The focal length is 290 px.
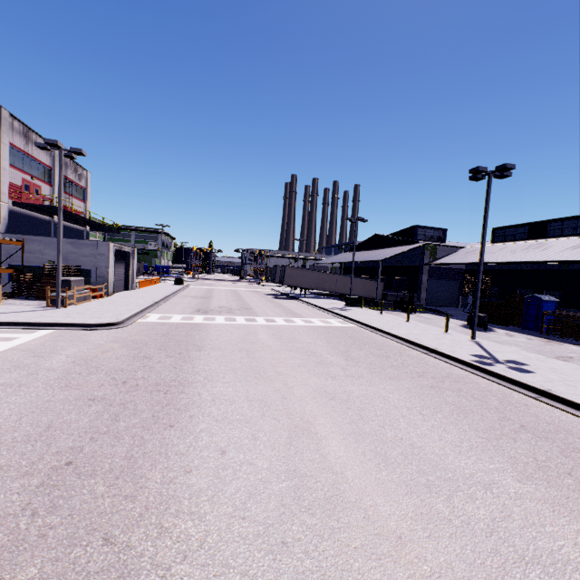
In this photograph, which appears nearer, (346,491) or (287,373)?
(346,491)

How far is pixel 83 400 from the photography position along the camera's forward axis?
23.6 feet

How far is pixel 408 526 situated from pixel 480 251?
55.8 feet

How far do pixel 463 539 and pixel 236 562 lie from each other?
3.06m

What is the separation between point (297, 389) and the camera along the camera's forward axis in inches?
345

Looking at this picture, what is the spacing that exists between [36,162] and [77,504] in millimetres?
36124

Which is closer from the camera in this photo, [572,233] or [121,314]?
[121,314]

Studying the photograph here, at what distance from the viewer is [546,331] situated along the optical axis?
21.8m

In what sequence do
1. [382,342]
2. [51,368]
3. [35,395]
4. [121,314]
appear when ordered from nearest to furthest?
[35,395] < [51,368] < [382,342] < [121,314]

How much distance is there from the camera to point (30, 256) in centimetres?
2447

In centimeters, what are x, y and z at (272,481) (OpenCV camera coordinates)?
(-29, 320, 484)

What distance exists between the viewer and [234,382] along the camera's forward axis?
8930mm

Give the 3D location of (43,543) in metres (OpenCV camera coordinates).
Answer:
(-3.01, 3.09, 3.54)

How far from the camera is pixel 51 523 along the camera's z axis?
12.5 ft

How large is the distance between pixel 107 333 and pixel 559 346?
25.5m

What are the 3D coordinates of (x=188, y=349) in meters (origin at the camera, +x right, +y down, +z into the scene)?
(-4.25, 2.50, 12.21)

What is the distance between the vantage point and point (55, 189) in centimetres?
3130

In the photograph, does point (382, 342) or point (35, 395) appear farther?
point (382, 342)

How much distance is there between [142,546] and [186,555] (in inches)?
22.2

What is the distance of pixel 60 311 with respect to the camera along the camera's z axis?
17.5 meters

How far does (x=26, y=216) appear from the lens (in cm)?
2717

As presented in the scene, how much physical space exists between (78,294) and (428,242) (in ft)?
121

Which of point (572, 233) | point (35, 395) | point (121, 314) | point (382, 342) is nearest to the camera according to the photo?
point (35, 395)
